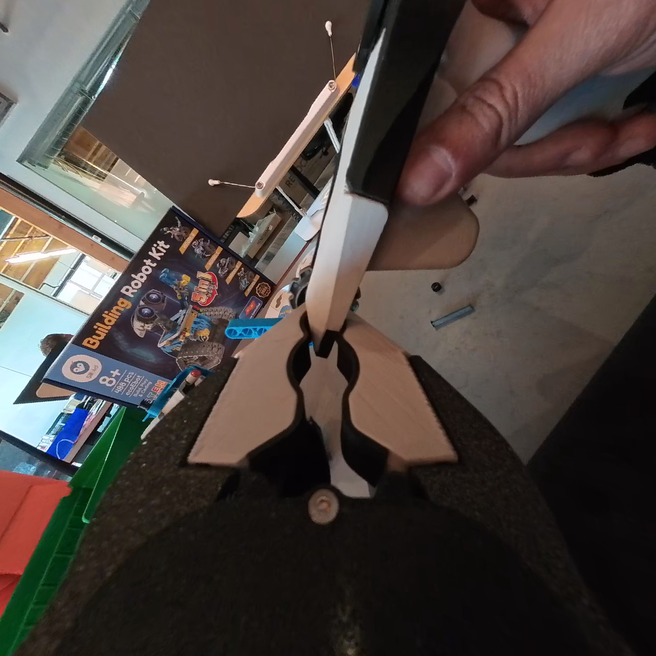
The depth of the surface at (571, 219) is 18 cm.
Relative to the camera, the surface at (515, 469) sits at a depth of 6 cm.
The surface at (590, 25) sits 7 cm from the camera.
